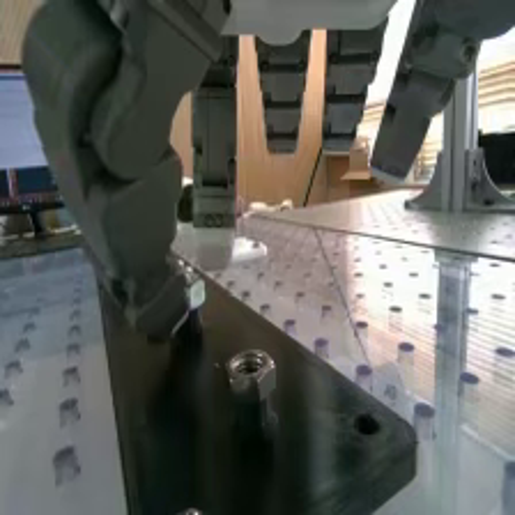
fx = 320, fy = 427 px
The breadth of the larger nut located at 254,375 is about 1.2 centimetres.
